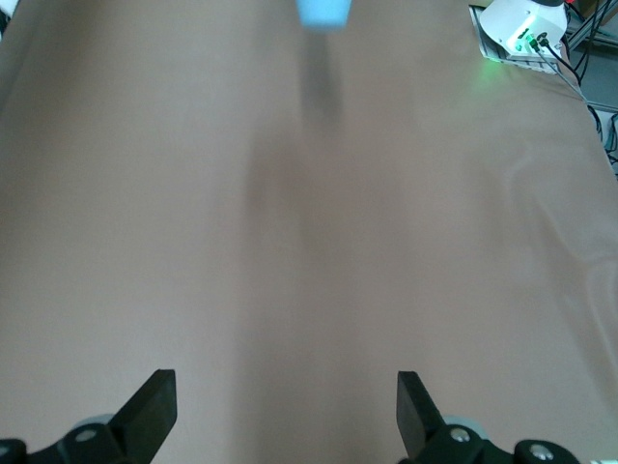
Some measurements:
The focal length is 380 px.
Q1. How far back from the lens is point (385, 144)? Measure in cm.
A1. Depth: 68.0 cm.

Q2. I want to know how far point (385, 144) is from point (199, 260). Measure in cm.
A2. That's roughly 38.9 cm.

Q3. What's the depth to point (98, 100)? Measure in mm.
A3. Maybe 579 mm.

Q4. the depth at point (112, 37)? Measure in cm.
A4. Its depth is about 63.5 cm.

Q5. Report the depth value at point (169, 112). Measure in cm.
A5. Approximately 59.9 cm.

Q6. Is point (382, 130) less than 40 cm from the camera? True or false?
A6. false

